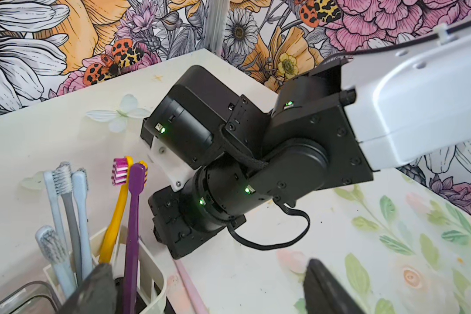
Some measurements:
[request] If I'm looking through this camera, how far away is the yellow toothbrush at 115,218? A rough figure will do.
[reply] 26 cm.
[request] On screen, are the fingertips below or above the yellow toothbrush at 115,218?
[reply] Below.
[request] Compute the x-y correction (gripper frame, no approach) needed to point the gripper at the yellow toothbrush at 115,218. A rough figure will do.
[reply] Left by 9 cm, down by 11 cm.
